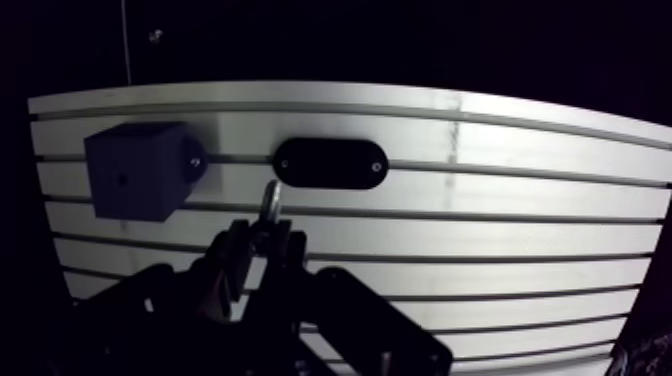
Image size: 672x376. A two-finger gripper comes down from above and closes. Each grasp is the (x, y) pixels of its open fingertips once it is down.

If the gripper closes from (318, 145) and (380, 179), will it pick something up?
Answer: No

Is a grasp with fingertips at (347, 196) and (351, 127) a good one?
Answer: Yes

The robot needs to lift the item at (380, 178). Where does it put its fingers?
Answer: [[328, 196], [329, 126]]

